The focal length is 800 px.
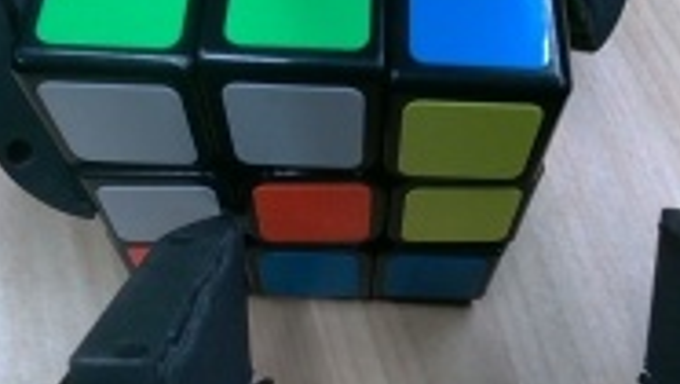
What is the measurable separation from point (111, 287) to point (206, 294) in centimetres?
5.7

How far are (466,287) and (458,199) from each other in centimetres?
3.6

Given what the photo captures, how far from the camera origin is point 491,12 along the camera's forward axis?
0.266 feet

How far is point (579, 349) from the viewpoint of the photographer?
12.6 centimetres

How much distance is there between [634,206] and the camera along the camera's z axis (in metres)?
0.140

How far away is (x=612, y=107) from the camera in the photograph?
150 millimetres

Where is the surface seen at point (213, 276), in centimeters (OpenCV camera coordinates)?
(-1.2, 0.8, 7.8)

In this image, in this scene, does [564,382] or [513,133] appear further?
[564,382]

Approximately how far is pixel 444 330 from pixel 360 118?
0.056m

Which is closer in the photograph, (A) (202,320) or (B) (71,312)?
(A) (202,320)

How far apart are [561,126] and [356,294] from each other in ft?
0.174

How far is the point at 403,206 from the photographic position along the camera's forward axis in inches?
3.63

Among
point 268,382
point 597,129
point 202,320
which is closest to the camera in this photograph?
point 202,320

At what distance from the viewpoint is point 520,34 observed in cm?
8.0

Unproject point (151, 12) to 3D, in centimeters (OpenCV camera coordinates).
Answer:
(-1.8, -1.8, 8.0)

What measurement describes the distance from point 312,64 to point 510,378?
6.8 cm

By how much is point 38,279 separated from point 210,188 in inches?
1.99

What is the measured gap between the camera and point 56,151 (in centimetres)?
9.4

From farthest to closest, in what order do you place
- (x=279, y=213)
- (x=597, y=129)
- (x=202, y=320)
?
1. (x=597, y=129)
2. (x=279, y=213)
3. (x=202, y=320)

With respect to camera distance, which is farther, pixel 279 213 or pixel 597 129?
pixel 597 129

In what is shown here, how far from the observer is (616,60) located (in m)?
0.156

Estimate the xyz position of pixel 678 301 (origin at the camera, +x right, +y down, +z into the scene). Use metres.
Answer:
(0.037, 0.012, 0.085)

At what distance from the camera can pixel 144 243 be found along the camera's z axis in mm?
102
